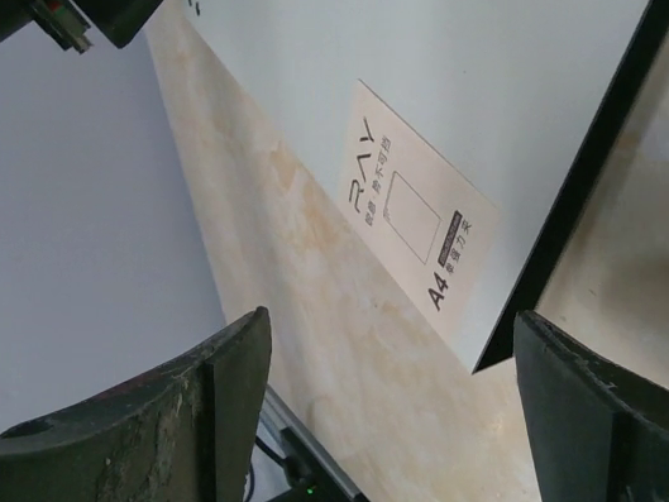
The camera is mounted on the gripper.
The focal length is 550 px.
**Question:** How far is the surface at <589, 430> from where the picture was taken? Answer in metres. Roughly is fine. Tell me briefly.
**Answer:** Around 0.09 meters.

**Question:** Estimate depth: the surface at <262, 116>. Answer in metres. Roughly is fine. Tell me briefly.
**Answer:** About 0.34 meters from the camera.

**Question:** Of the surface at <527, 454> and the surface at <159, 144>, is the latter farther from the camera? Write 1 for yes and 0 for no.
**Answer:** 1

